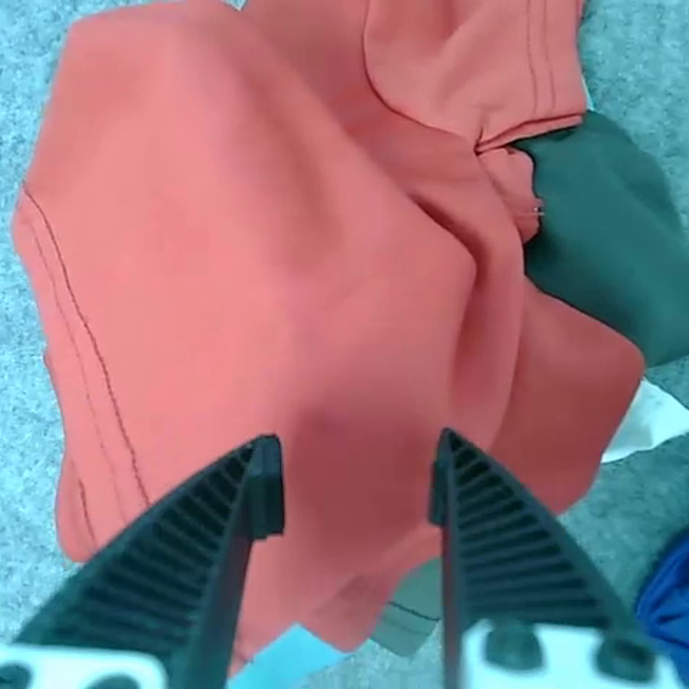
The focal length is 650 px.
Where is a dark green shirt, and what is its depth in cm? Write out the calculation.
Position in the image: (612, 231)
Endpoints: (554, 133), (659, 364)
Span in the image = √((659 - 554)² + (364 - 133)²) = 254 px
True span ≈ 7.9 cm
Distance from the camera = focal length × true span / span in the image = 650 × 7.9 / 254 = 20.2 cm
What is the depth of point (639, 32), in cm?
25.3
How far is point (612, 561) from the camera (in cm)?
26.5
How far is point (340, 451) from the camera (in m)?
0.136
